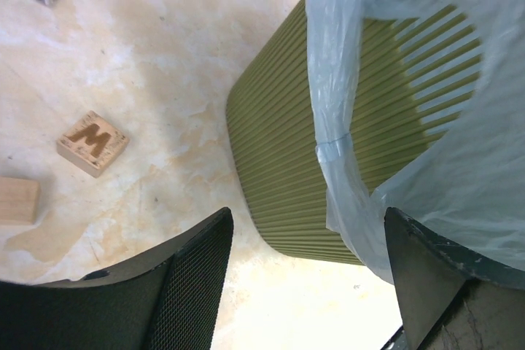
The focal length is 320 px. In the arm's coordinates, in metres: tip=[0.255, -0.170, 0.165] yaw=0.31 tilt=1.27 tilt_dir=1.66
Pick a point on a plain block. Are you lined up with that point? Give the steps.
Plain block: at (13, 199)
Where the gripper would land if lowered straight down: (206, 244)
Gap right in the picture ≈ -0.123 m
Gap up in the picture ≈ 0.014 m
Picture right, in the arm's axes = (cos(yaw), sin(yaw)) = (cos(0.31), sin(0.31)) = (0.952, 0.305)
Picture up, in the arm's axes = (-sin(yaw), cos(yaw)) = (-0.305, 0.952)
Move = gap right × picture right + gap up × picture up = -0.123 × (0.952, 0.305) + 0.014 × (-0.305, 0.952) = (-0.121, -0.024) m
Target = tip + move = (0.255, -0.170) + (-0.121, -0.024) = (0.134, -0.194) m
Distance to move = √((-0.121)² + (-0.024)²) = 0.123 m
Lined up (within 0.02 m)? 0.123 ≥ 0.02, so no
